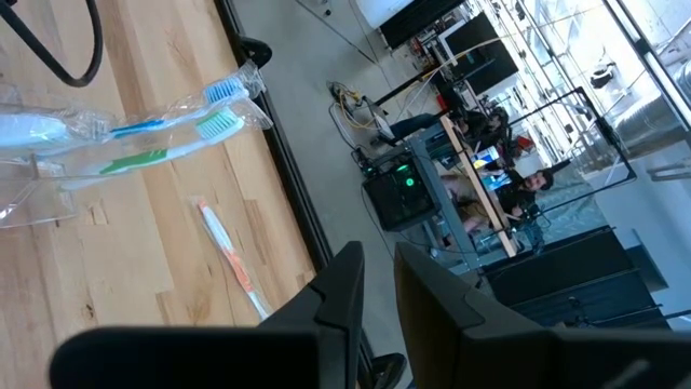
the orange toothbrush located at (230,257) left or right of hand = left
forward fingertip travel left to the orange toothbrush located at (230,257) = 25.7 cm
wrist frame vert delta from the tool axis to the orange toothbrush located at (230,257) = down 15.3 cm
